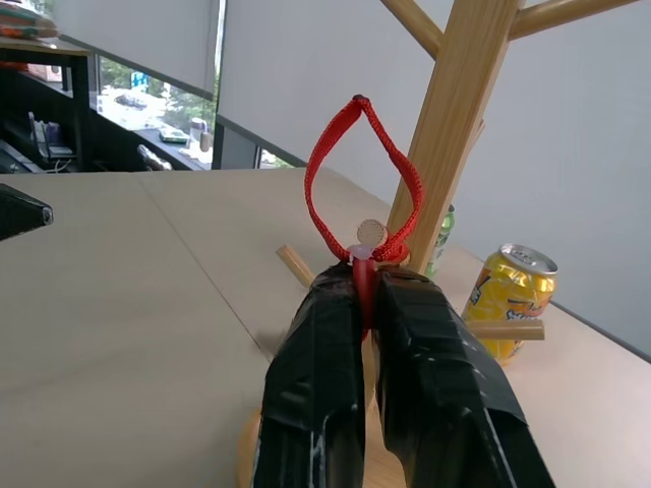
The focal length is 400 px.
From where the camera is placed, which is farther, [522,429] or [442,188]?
[442,188]

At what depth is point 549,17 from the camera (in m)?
0.139

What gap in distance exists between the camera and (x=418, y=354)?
0.206 ft

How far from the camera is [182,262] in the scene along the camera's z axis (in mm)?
427

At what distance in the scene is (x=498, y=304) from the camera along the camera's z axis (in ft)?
1.193

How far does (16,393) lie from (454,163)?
0.301 metres

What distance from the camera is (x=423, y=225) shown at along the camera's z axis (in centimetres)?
16.7

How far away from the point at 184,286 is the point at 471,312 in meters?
0.284

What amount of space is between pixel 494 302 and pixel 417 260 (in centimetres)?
23.4

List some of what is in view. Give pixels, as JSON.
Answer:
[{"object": "low peg", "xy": [370, 231]}]

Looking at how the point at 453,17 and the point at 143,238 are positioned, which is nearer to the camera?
the point at 453,17

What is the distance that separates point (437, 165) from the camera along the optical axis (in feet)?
0.531

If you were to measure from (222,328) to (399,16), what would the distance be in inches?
10.98

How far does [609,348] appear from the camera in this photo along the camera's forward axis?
1.515 ft

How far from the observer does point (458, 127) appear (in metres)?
0.157

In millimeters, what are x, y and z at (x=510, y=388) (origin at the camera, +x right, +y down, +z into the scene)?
(29, 22, 62)

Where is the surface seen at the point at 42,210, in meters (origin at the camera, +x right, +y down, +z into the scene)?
(-0.108, -0.014, 0.155)

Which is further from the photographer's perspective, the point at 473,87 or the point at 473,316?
the point at 473,316
